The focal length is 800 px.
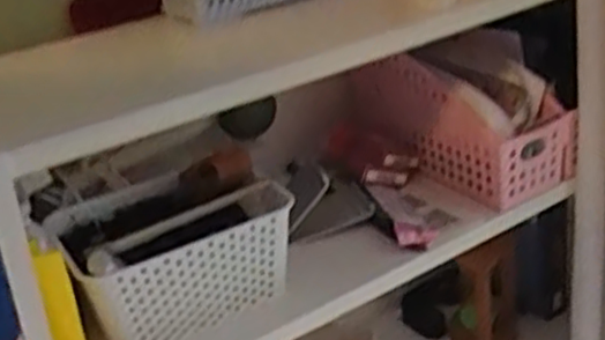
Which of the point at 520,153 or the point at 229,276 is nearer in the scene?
the point at 229,276

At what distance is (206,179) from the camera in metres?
0.73

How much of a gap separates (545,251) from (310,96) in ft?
1.29

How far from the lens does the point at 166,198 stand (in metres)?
0.76

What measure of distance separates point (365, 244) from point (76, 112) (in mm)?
309

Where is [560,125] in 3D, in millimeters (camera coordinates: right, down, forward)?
(271, -47, 838)

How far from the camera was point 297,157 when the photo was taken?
3.225 feet

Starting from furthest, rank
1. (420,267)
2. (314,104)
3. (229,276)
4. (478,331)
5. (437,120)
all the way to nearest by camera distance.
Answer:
(478,331)
(314,104)
(437,120)
(420,267)
(229,276)

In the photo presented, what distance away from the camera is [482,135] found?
82.2cm

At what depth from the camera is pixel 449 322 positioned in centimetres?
113.3

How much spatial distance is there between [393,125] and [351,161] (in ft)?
0.21

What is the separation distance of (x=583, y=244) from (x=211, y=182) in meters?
0.58

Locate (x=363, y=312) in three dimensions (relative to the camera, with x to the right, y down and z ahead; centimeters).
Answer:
(8.7, 20.5, 115.2)

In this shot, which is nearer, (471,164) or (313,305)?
(313,305)

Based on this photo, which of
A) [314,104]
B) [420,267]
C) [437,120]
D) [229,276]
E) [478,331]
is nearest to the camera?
[229,276]

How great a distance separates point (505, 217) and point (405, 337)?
349mm

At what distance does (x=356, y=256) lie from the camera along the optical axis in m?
0.81

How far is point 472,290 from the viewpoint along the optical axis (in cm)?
107.4

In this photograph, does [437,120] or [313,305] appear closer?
[313,305]

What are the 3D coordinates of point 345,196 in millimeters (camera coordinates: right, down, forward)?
(49, 29, 905)

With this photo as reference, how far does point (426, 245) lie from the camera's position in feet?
2.58

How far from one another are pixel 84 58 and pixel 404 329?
23.49 inches

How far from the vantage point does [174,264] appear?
66.9cm
